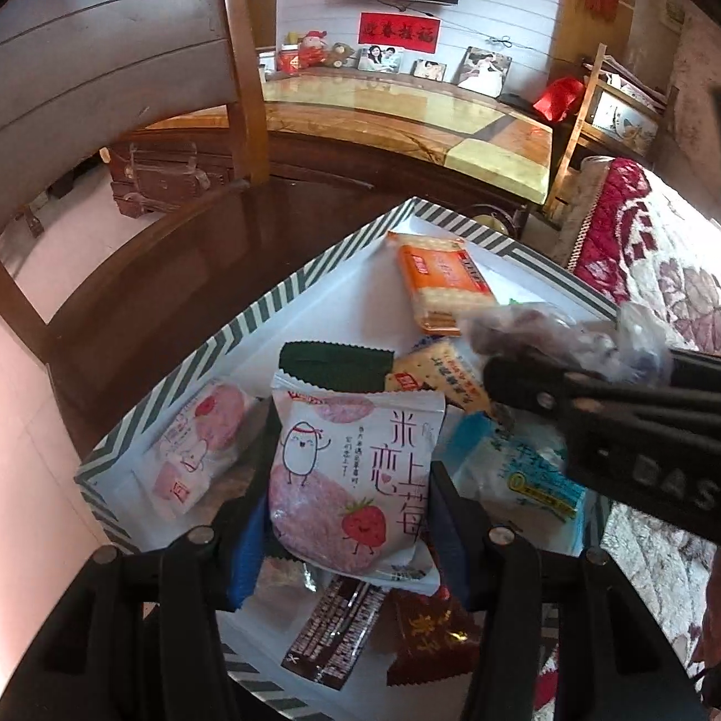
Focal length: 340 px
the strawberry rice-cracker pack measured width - 0.049 metres
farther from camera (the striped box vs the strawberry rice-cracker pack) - The striped box
